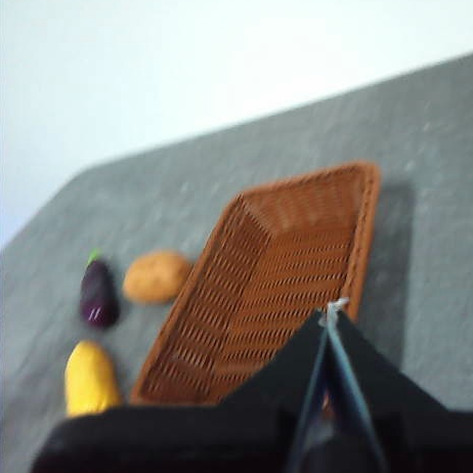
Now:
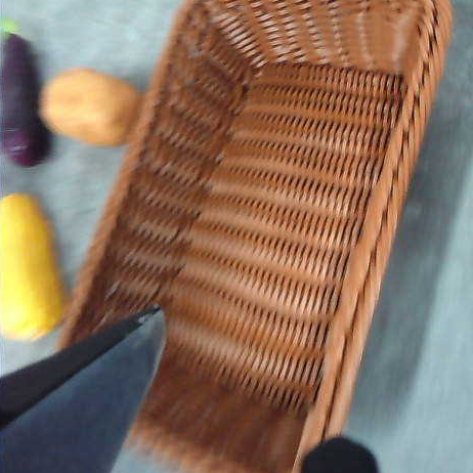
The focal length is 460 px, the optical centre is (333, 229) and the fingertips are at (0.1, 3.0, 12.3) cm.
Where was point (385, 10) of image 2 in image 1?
[344, 183]
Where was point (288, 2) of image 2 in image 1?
[290, 191]
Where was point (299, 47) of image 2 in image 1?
[297, 215]
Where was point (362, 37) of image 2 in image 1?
[334, 201]
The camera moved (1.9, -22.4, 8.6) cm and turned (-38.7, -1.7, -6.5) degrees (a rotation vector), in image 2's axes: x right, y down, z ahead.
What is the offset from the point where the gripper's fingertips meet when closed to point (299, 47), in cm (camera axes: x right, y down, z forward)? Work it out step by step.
Match in image 1: (297, 215)
Lens distortion: small
Corrected for the turn = (297, 215) rotated by (38.7, 1.7, 6.5) degrees = (327, -167)
Parallax in y = -167 - 47 = -214 px
Pixels from centre = -167 - 229 = -396 px
Depth = (focal length * move down - pixels from centre * move ahead) / parallax = (460 * (-22.4) - (-396) * 8.6) / (-214) = (-10304 - (-3405.6)) / (-214) = -6898.4 / (-214) = 32.2 cm
Right of the camera = (x - centre x) * depth / focal length = (299 - 333) * 32.2 / 460 = -2.4 cm
Down from the camera = (y - centre y) * depth / focal length = (47 - 229) * 32.2 / 460 = -12.7 cm
From the fingertips = (right, down, depth) - fingertips = (-2.4, -12.7, 32.2) - (0.1, 3.0, 12.3) = (-2.5, -15.7, 19.9) cm
Would closing now pinch that exact spot? no
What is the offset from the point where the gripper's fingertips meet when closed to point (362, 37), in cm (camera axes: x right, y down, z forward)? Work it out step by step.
Match in image 1: (334, 201)
Lens distortion: small
Corrected for the turn = (334, 201) rotated by (38.7, 1.7, 6.5) degrees = (378, -186)
Parallax in y = -186 - 37 = -223 px
Pixels from centre = -186 - 229 = -415 px
Depth = (focal length * move down - pixels from centre * move ahead) / parallax = (460 * (-22.4) - (-415) * 8.6) / (-223) = (-10304 - (-3569)) / (-223) = -6735 / (-223) = 30.2 cm
Right of the camera = (x - centre x) * depth / focal length = (362 - 333) * 30.2 / 460 = 1.9 cm
Down from the camera = (y - centre y) * depth / focal length = (37 - 229) * 30.2 / 460 = -12.6 cm
From the fingertips = (right, down, depth) - fingertips = (1.9, -12.6, 30.2) - (0.1, 3.0, 12.3) = (1.8, -15.6, 17.9) cm
Would closing now pinch that exact spot? no
